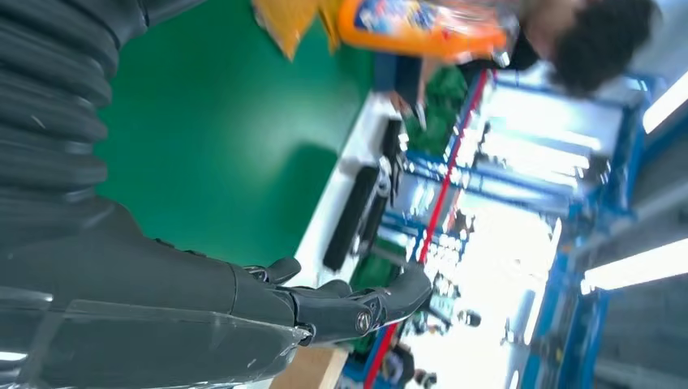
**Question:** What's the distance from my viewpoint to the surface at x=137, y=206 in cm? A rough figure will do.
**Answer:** Roughly 38 centimeters.

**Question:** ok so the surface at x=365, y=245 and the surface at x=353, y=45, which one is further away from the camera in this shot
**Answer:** The surface at x=365, y=245.

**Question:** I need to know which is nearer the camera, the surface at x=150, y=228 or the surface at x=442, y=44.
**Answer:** The surface at x=150, y=228.

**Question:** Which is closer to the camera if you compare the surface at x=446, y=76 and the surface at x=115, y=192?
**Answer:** The surface at x=115, y=192.

